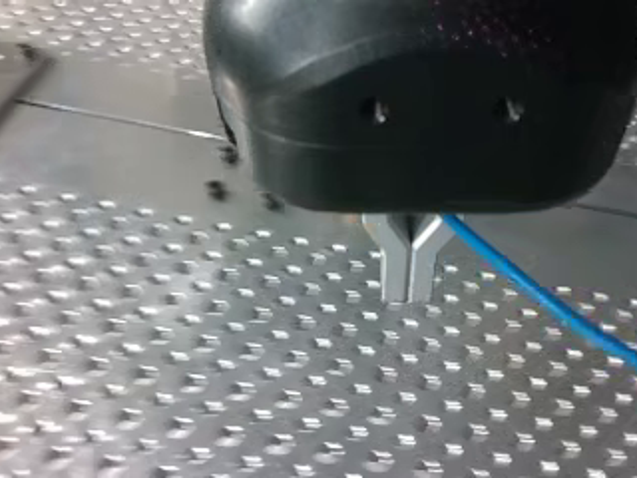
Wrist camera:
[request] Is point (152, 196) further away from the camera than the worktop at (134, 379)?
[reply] yep
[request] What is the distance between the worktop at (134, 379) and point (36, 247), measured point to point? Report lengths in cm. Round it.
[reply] Approximately 9 centimeters.
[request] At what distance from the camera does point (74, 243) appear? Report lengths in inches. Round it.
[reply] Roughly 12 inches from the viewpoint.
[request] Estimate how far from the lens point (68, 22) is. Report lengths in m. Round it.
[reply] Depth: 0.43 meters.
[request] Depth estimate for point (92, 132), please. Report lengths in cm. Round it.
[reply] That's 36 centimeters.
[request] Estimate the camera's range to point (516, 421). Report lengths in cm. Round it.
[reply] It's 26 centimeters away.
